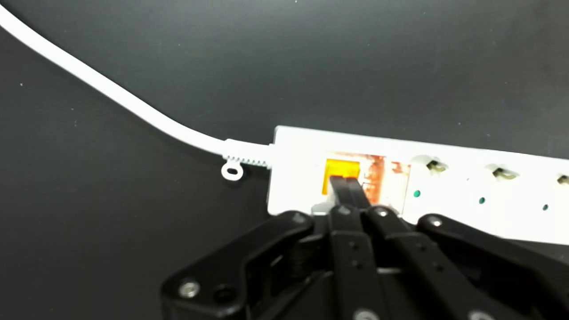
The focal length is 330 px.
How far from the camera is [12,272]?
0.218m

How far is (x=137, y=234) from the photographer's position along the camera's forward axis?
8.60 inches

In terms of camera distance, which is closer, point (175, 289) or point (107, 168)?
point (175, 289)

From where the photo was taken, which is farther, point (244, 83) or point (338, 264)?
point (244, 83)

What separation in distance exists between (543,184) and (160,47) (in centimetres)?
25.0

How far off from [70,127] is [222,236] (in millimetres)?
119

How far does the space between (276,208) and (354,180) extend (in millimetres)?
54

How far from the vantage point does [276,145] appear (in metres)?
0.190

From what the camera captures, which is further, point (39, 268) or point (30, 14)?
point (39, 268)

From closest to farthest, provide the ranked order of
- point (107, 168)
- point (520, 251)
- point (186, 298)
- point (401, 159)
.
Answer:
1. point (186, 298)
2. point (520, 251)
3. point (401, 159)
4. point (107, 168)

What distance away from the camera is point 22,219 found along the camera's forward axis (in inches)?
8.41

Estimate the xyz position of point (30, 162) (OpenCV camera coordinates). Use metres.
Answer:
(-0.162, 0.002, 0.209)

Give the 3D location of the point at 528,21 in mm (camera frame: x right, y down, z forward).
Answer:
(157, -89, 210)

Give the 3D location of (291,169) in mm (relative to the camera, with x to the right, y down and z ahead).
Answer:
(4, 5, 191)

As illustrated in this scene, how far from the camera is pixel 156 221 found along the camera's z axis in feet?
0.715

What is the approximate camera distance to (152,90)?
20.6cm

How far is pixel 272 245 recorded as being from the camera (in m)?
0.104

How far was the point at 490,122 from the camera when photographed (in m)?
0.218

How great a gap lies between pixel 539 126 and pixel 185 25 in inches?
9.51

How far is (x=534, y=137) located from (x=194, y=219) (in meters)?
0.236

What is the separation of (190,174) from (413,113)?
15.2 cm

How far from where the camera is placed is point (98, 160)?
21.1cm

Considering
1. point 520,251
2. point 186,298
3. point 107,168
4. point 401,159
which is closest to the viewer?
point 186,298
